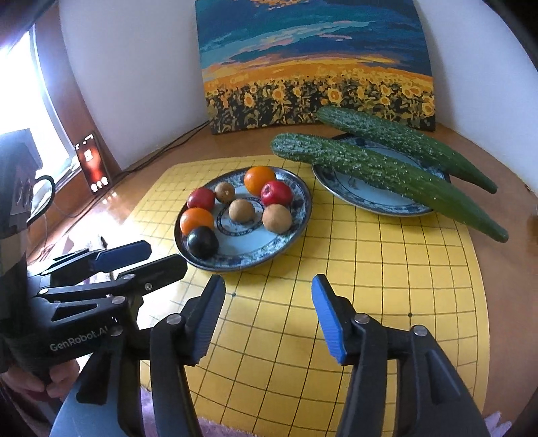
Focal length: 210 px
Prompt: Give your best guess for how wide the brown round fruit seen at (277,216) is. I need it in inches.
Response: 1.0 inches

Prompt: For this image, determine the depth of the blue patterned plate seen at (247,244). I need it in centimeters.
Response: 19.1 centimeters

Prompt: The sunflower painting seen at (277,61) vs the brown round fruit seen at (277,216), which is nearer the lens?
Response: the brown round fruit

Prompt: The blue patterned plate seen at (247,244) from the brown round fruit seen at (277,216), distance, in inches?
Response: 1.6 inches

